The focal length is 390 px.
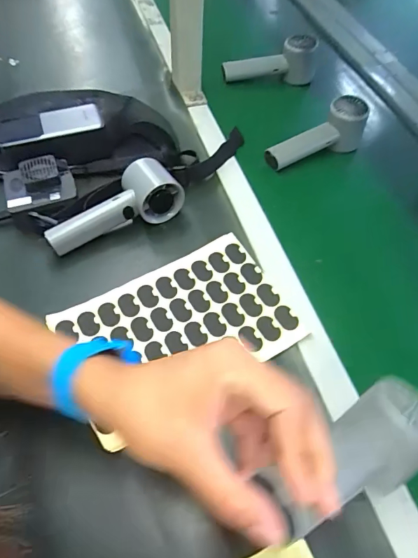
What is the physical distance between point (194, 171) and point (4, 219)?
0.237 m

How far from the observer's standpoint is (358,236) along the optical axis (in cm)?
67.8

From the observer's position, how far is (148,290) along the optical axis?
1.385 ft

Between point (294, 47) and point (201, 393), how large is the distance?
2.124 ft

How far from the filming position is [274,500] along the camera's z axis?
0.561ft

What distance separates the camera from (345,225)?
67.8cm

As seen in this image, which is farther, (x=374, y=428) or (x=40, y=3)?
(x=40, y=3)

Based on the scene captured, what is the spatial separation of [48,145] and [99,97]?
0.139 meters

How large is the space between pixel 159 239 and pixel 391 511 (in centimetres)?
35.5

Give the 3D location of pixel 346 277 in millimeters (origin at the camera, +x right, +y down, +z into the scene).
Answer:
(261, -3, 729)

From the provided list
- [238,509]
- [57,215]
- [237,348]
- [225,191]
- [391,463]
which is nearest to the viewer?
[238,509]

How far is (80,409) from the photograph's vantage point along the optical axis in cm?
22.2

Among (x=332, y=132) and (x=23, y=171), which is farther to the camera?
(x=332, y=132)

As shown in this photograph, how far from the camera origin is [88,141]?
0.525 meters

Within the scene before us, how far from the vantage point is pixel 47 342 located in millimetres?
266

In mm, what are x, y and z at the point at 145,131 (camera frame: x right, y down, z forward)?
(-85, -199, 539)

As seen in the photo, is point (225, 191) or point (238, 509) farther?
point (225, 191)

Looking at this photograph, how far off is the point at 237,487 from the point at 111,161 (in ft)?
1.514

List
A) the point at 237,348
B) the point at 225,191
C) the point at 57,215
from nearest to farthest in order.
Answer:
the point at 237,348
the point at 57,215
the point at 225,191

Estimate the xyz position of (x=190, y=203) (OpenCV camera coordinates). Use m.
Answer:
(-0.024, -0.096, 0.503)

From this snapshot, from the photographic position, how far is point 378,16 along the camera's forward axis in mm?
1296

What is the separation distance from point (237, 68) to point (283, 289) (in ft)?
1.433

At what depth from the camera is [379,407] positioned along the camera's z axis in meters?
0.242
